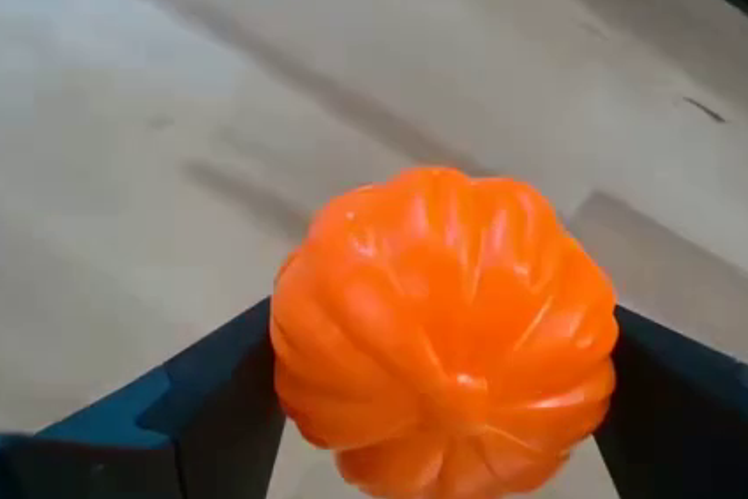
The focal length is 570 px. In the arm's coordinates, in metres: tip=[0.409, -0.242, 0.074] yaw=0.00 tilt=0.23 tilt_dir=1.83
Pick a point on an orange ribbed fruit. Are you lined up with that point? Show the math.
Orange ribbed fruit: at (445, 332)
Spot straight below the gripper: (437, 318)
Offset right in the image ≈ 0.000 m
Offset up in the image ≈ 0.008 m, ignoring height (the point only appears below the landing spot because of the viewpoint)
Image right, in the arm's axes = (cos(yaw), sin(yaw)) = (cos(0.00), sin(0.00)) = (1.000, 0.000)
Image up, in the arm's axes = (-sin(yaw), cos(yaw)) = (0.000, 1.000)
Move = offset right × image right + offset up × image up = 0.000 × (1.000, 0.000) + 0.008 × (0.000, 1.000) = (0.000, 0.008) m
Target = tip + move = (0.409, -0.242) + (0.000, 0.008) = (0.409, -0.234) m
Length of the move = √(0.000² + 0.008²) = 0.008 m
Lined up (within 0.02 m)? 0.008 < 0.02, so yes
